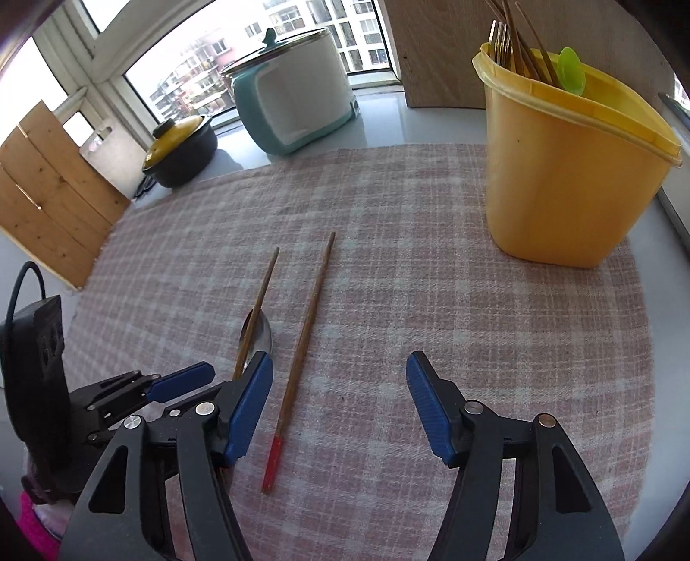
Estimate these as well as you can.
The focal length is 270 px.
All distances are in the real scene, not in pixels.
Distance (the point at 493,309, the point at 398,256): 0.085 meters
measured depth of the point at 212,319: 0.234 meters
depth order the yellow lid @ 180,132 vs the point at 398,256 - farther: the yellow lid @ 180,132
